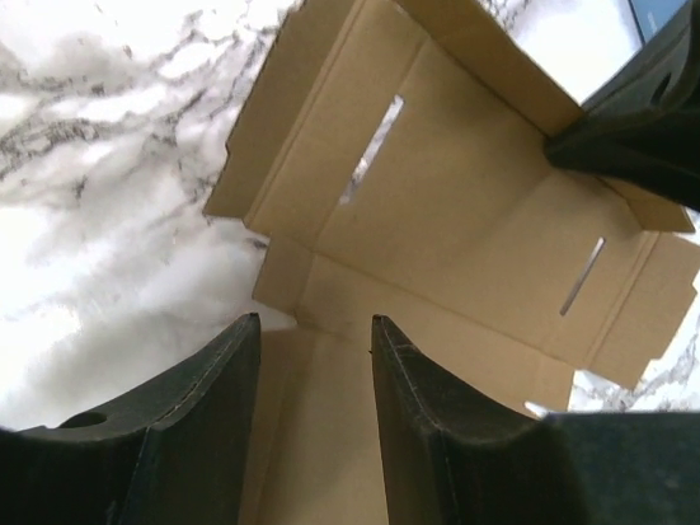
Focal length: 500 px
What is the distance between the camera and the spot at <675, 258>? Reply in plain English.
It's about 23.2 cm away.
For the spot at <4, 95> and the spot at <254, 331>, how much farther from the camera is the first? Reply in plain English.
My estimate is 2.6 cm.
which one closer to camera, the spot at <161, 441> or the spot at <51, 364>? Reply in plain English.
The spot at <161, 441>, by the look of it.
